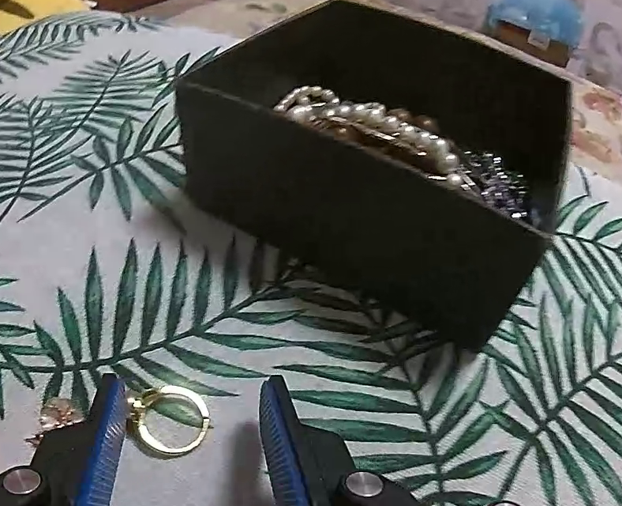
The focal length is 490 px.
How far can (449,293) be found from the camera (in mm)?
147

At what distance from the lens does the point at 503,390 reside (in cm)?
15.0

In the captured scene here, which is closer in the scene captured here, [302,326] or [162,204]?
[302,326]

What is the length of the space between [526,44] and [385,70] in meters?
1.642

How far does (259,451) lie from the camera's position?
0.128 meters

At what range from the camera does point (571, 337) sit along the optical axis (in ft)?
0.553

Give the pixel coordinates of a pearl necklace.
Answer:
[361, 125]

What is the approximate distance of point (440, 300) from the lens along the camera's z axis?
0.150m

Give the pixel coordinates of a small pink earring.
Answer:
(58, 417)

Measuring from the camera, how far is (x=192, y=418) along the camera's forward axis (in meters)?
0.131

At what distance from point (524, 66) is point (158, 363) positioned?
0.658 ft

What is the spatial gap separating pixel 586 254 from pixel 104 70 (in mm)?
290

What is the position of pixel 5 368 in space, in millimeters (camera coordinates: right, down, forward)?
(-97, 38, 131)

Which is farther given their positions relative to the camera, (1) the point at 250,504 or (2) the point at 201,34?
(2) the point at 201,34

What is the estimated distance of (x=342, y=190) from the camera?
14.4 cm

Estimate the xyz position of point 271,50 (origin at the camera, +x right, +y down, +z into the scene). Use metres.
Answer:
(-0.014, -0.086, 0.195)

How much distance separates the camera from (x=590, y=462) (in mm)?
134

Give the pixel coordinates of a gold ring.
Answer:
[172, 421]

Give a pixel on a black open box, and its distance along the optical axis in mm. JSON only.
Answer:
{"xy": [354, 228], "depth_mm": 152}

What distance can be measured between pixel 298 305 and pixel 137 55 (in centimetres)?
22.1

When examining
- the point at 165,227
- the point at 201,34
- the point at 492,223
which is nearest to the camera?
the point at 492,223
